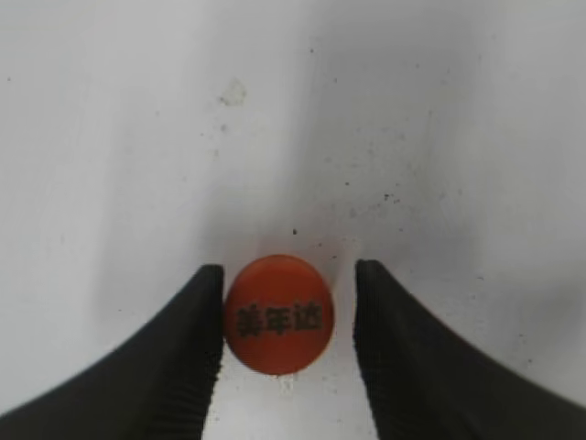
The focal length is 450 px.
> Measure the sideways offset of the cap located at (279,314) from the jaws. Measure in m.
left: 0.003 meters
